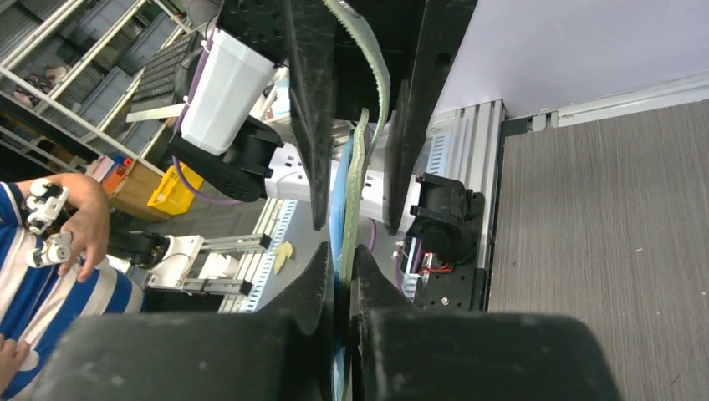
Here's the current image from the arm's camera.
> Would you say pixel column 417, row 110 lies more than 0.06 m from where the camera is?
yep
> Find the difference in distance from the camera, pixel column 641, row 88 versus pixel column 507, row 378.
0.537 m
> the camera and pixel column 628, row 19 more than 0.87 m apart?
nope
> Which is the far one, pixel column 400, row 17 or pixel column 686, row 379?
pixel column 686, row 379
